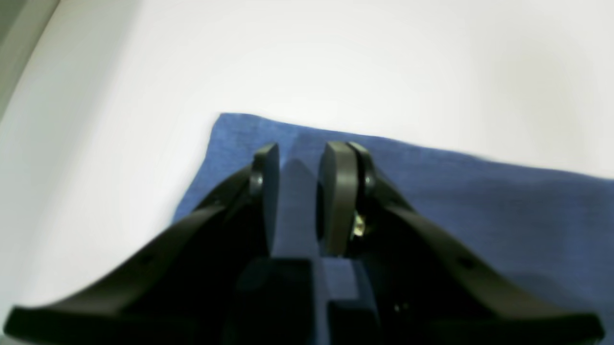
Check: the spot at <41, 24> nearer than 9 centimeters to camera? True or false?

false

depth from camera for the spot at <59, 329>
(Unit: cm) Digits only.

4.0

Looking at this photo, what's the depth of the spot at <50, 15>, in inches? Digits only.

8.1

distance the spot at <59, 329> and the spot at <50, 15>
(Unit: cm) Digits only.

28.4

